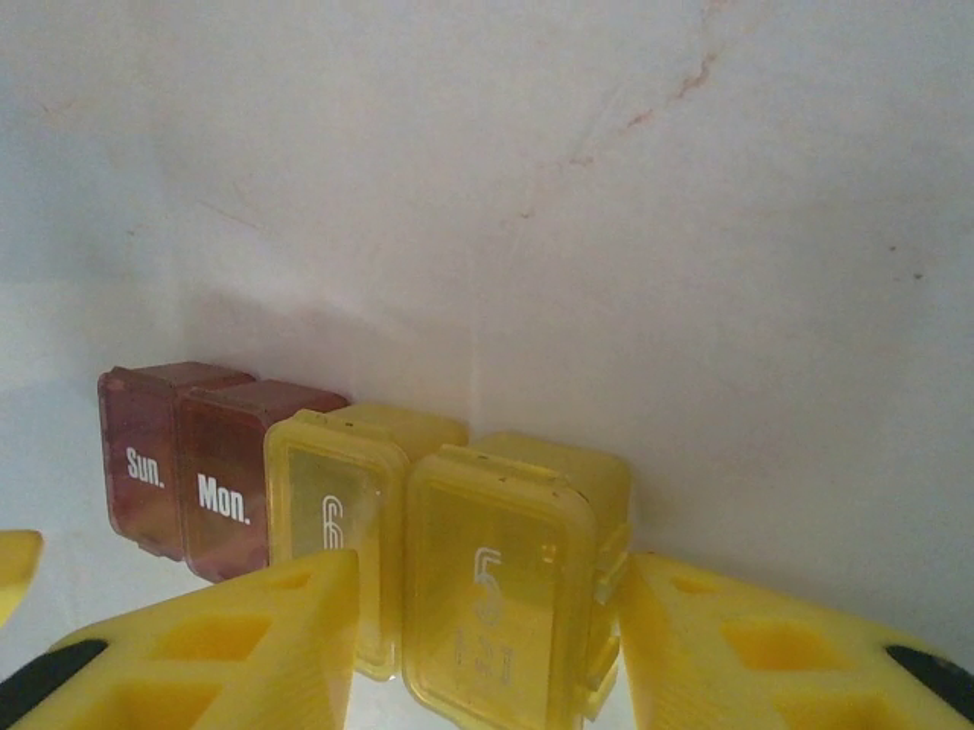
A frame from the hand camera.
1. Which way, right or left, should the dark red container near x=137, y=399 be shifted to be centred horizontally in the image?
Right
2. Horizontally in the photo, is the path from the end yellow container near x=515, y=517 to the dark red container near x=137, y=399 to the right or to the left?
Left
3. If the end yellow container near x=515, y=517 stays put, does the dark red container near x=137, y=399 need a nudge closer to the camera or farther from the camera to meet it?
Closer
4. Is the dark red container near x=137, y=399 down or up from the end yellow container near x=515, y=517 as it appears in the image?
Up
